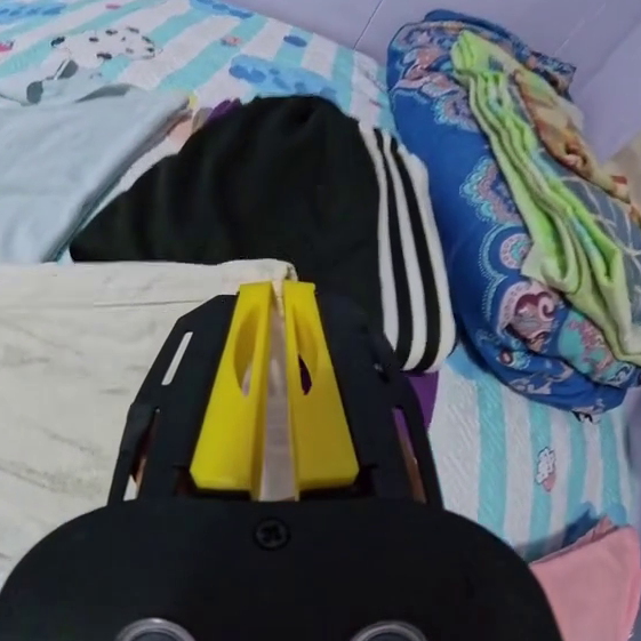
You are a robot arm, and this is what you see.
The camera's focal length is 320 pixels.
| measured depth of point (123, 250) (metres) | 0.238 |
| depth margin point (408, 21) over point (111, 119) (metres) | 0.395 |
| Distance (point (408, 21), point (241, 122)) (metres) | 0.864 |
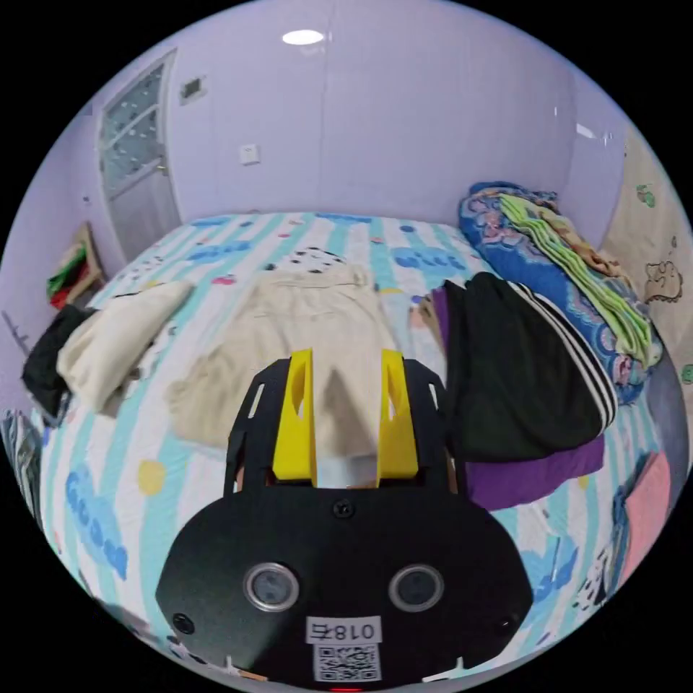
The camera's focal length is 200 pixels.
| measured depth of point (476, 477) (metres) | 0.195 |
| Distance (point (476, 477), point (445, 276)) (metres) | 0.493 |
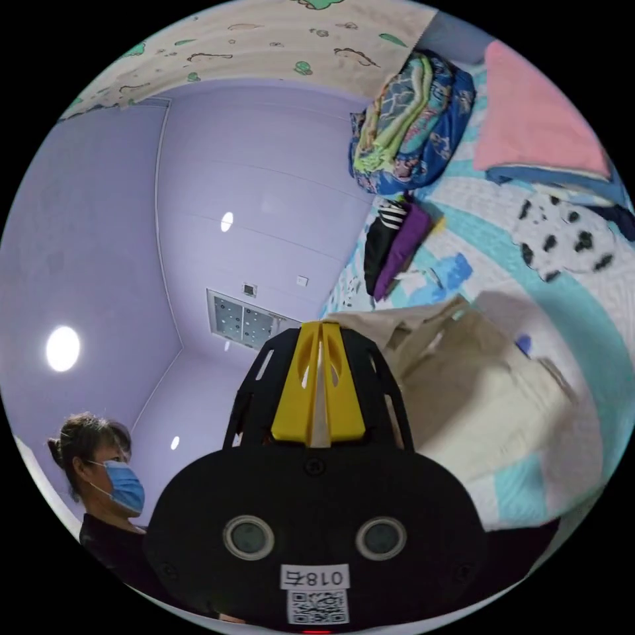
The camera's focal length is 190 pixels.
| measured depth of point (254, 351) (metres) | 2.835 |
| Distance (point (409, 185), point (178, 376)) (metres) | 3.999 |
